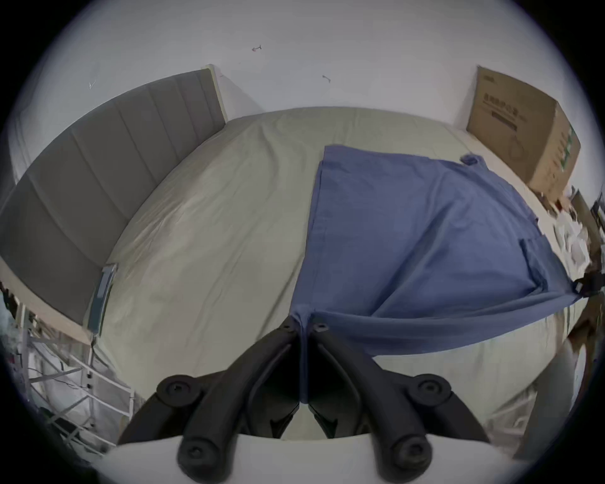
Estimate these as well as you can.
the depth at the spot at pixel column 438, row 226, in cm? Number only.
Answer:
23.0
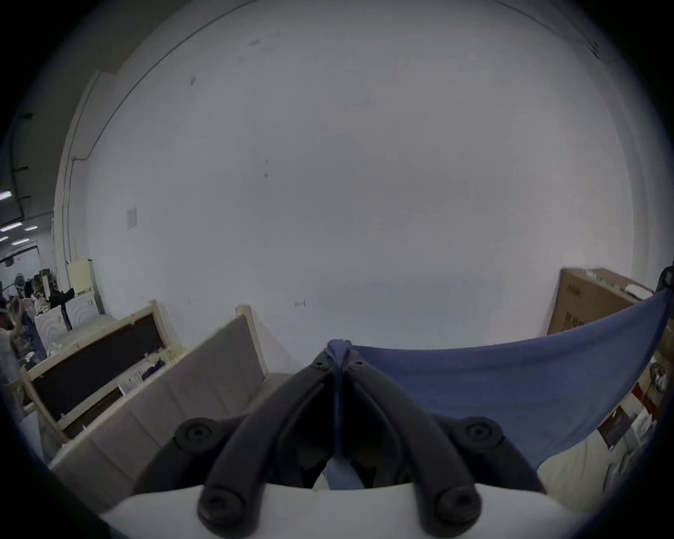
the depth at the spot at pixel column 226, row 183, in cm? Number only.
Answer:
71.8
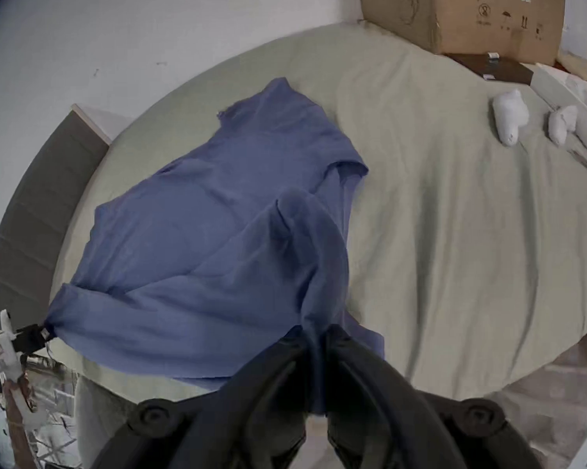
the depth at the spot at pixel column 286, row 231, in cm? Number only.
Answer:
19.7
